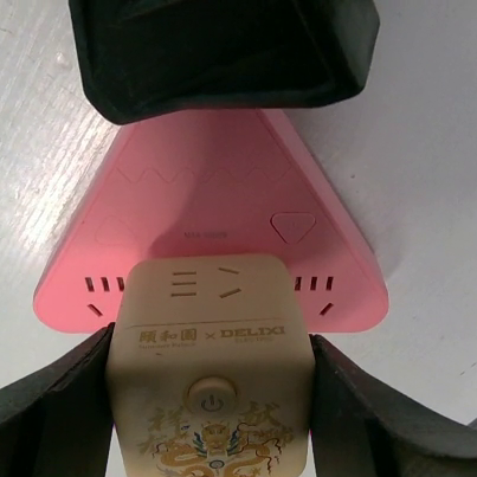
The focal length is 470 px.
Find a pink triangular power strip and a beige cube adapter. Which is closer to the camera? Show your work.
Pink triangular power strip: at (193, 182), depth ≈ 16.0 cm
Beige cube adapter: at (211, 363), depth ≈ 11.7 cm
Depths: 11.7 < 16.0
Answer: beige cube adapter
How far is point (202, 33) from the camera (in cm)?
9.1
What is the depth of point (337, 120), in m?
0.186
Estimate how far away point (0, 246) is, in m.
0.214
